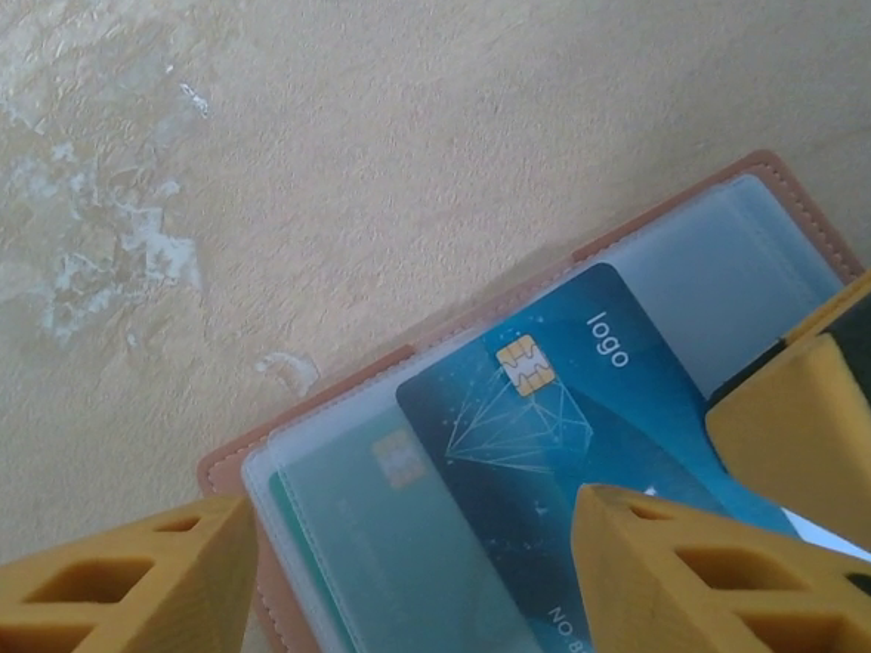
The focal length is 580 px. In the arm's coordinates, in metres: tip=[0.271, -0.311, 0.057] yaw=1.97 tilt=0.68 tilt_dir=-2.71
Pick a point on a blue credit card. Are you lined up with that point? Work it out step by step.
Blue credit card: at (570, 395)
Where the gripper would land if lowered vertically: (412, 496)
Error right in the image ≈ 0.033 m
Error up in the image ≈ 0.021 m
Image right, in the arm's axes = (cos(yaw), sin(yaw)) = (cos(1.97), sin(1.97)) = (-0.389, 0.921)
Image up, in the arm's axes = (-sin(yaw), cos(yaw)) = (-0.921, -0.389)
Move = error right * image right + error up * image up = 0.033 * (-0.389, 0.921) + 0.021 * (-0.921, -0.389) = (-0.032, 0.022) m
Goal = tip + move = (0.271, -0.311) + (-0.032, 0.022) = (0.239, -0.289) m
Distance to move = sqrt((-0.032)^2 + 0.022^2) = 0.039 m
Lined up (within 0.02 m)? 0.039 >= 0.02, so no
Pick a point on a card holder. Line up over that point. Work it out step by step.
Card holder: at (731, 262)
Where the gripper would land if lowered vertically: (412, 496)
Error right in the image ≈ 0.073 m
Error up in the image ≈ 0.052 m
Image right, in the arm's axes = (cos(yaw), sin(yaw)) = (cos(1.97), sin(1.97)) = (-0.389, 0.921)
Image up, in the arm's axes = (-sin(yaw), cos(yaw)) = (-0.921, -0.389)
Move = error right * image right + error up * image up = 0.073 * (-0.389, 0.921) + 0.052 * (-0.921, -0.389) = (-0.076, 0.047) m
Goal = tip + move = (0.271, -0.311) + (-0.076, 0.047) = (0.195, -0.264) m
Distance to move = sqrt((-0.076)^2 + 0.047^2) = 0.089 m
Lined up before moving (within 0.02 m)? 0.089 >= 0.02, so no
